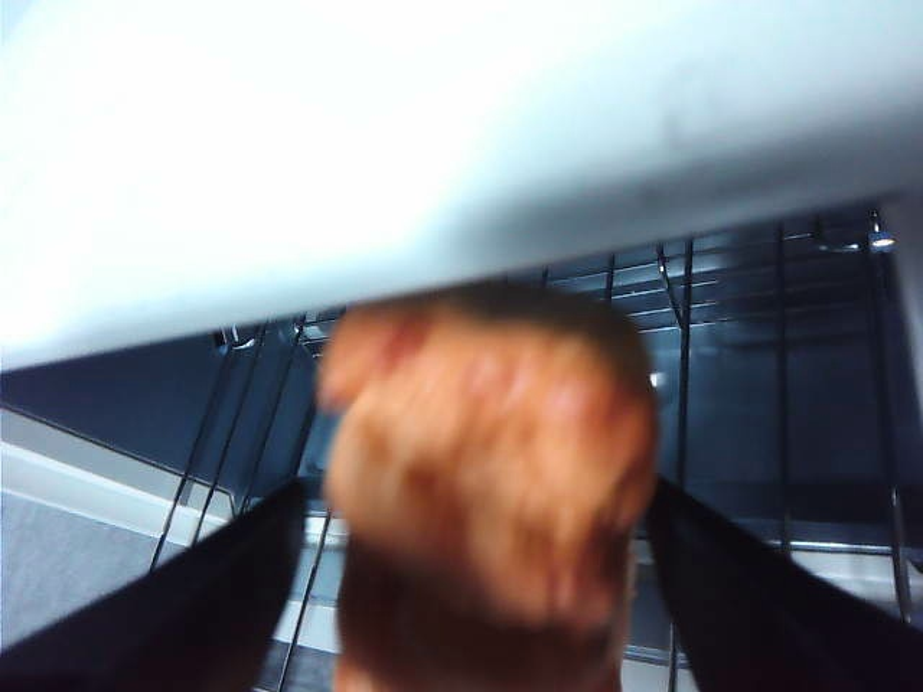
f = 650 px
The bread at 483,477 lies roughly 3.0 cm from the fingertips.
